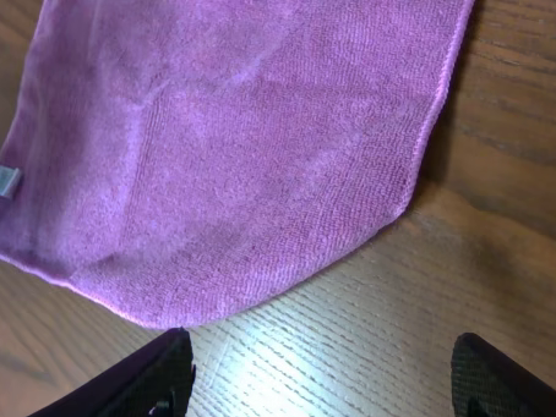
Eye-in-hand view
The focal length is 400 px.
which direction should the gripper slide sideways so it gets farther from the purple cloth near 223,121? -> Right
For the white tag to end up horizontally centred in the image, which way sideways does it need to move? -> Right
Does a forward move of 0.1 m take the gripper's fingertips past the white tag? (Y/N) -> N
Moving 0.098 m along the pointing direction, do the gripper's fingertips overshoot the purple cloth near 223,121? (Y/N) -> N
